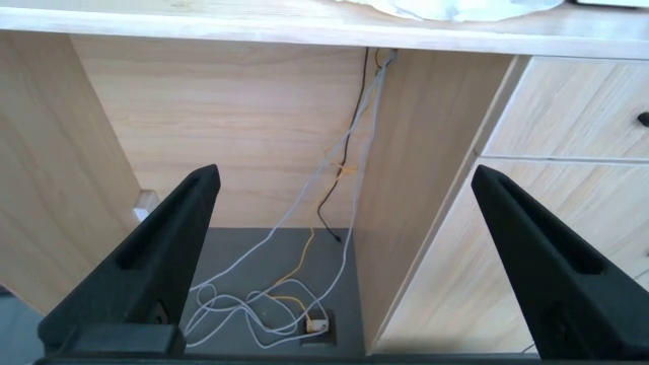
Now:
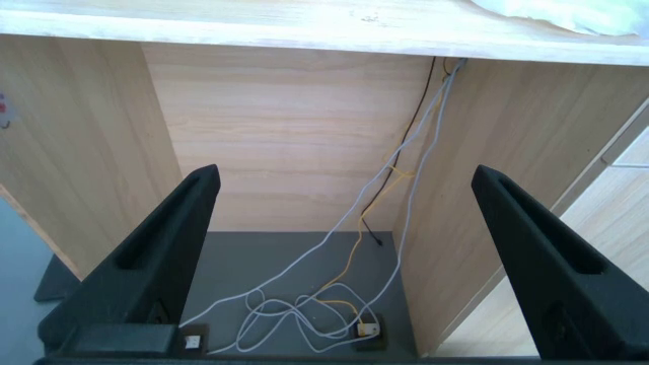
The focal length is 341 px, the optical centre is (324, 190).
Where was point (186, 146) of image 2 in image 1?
[132, 142]
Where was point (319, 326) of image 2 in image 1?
[268, 322]
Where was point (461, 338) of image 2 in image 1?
[398, 333]
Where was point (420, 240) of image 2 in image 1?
[367, 236]
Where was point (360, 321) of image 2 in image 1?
[307, 317]
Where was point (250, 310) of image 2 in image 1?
[200, 305]
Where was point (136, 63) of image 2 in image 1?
[64, 57]
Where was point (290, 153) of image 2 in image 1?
[237, 148]
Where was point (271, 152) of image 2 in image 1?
[217, 147]
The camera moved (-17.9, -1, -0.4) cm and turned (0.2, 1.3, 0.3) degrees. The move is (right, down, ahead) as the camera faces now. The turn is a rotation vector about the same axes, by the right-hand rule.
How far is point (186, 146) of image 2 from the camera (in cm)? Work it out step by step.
Same point in image 1: (132, 142)
Lens distortion: small
Corrected for the turn = (132, 142) rotated by (-0.2, -1.3, -0.3) degrees = (122, 144)
Parallax in x = 122 − 186 = -64 px
Pixels from centre = 122 − 324 = -202 px
Depth = (focal length × move right − pixels from centre × move ahead) ÷ parallax = (341 × (-17.9) − (-202) × (-0.4)) ÷ (-64) = (-6103.9 − 80.8) ÷ (-64) = -6184.7 ÷ (-64) = 96.6 cm
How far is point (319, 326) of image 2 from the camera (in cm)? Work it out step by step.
Same point in image 1: (268, 322)
Lens distortion: small
Corrected for the turn = (268, 322) rotated by (-0.2, -1.3, -0.3) degrees = (261, 324)
Parallax in x = 261 − 319 = -58 px
Pixels from centre = 261 − 324 = -63 px
Depth = (focal length × move right − pixels from centre × move ahead) ÷ parallax = (341 × (-17.9) − (-63) × (-0.4)) ÷ (-58) = (-6103.9 − 25.2) ÷ (-58) = -6129.1 ÷ (-58) = 105.7 cm
